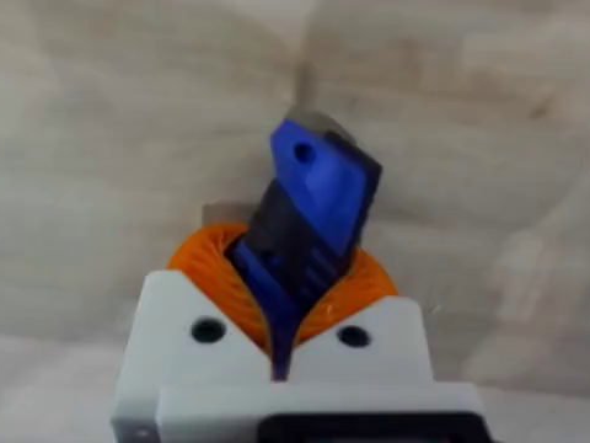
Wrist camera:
Can you tell me whether the surface at (396, 249) or the surface at (53, 19) is closer to the camera?
The surface at (53, 19).
Looking at this photo, what's the depth of the surface at (90, 176)?
About 0.192 meters.
Depth reading at the surface at (494, 348)?
About 0.240 meters.
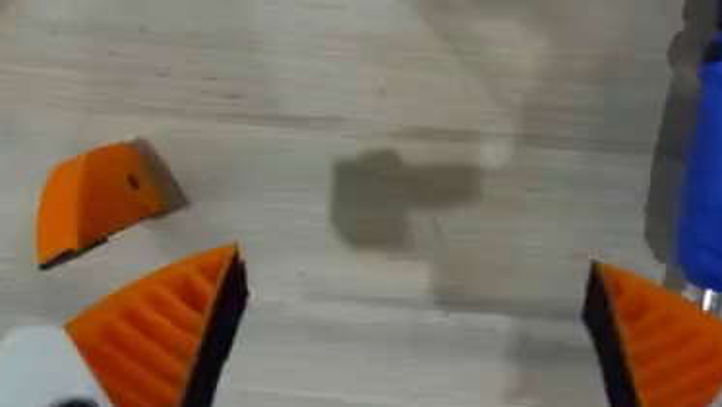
Looking at this photo, what's the depth of the surface at (227, 235)?
About 0.378 meters.
Depth reading at the surface at (260, 62)?
About 0.357 meters.
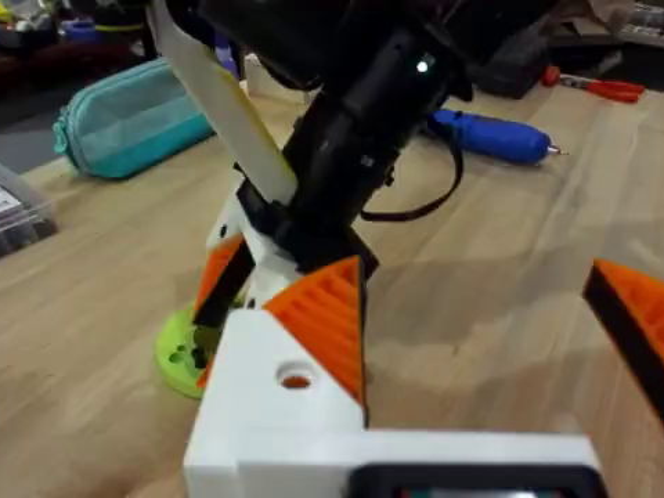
Looking at this photo, what's the depth of the surface at (619, 411)?
About 0.332 meters.
Depth reading at the surface at (263, 42)?
About 0.237 meters.
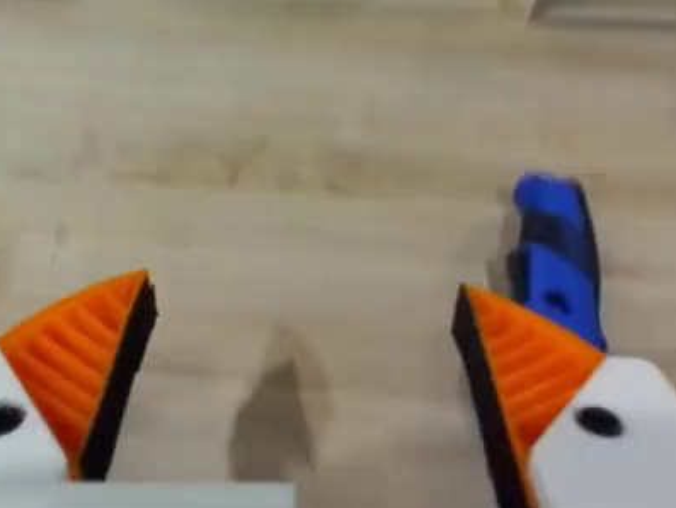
Looking at this photo, what's the depth of the surface at (171, 449)?
About 0.376 meters.
Depth reading at the surface at (355, 132)?
About 0.459 meters.
